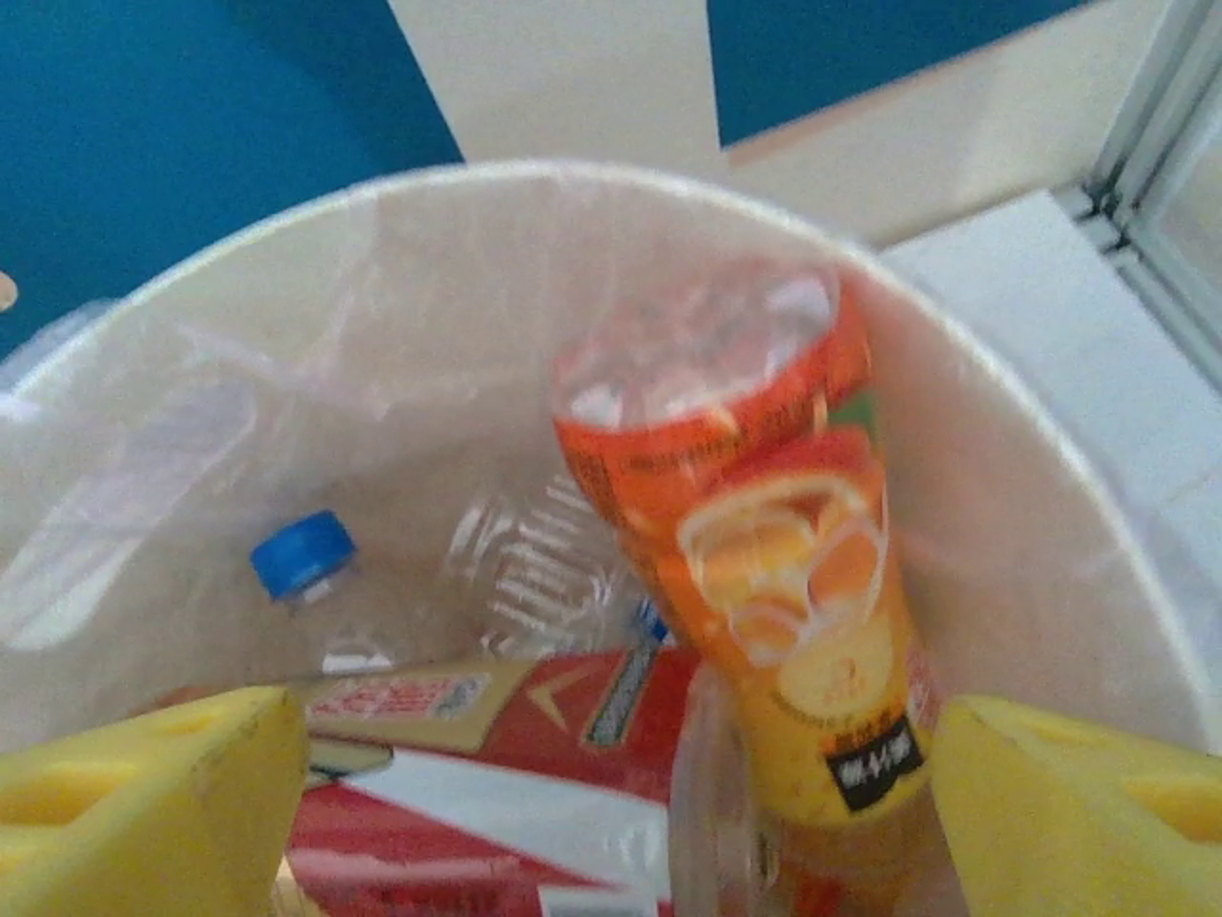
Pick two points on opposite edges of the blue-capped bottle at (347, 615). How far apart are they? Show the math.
Physical span ≈ 3.8 cm
Opposite edges: (311, 658), (386, 571)
Span in the image = sqrt((386 - 311)^2 + (658 - 571)^2) = 115 px
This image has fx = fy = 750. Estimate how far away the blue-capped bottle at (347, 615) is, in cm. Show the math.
Distance = focal length * physical span / span in the image = 750 * 3.8 / 115 = 24.8 cm
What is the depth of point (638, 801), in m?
0.12
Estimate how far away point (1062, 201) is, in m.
0.50
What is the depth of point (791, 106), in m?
0.38
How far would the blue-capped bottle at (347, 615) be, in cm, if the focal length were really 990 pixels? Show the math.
Distance = focal length * physical span / span in the image = 990 * 3.8 / 115 = 32.7 cm
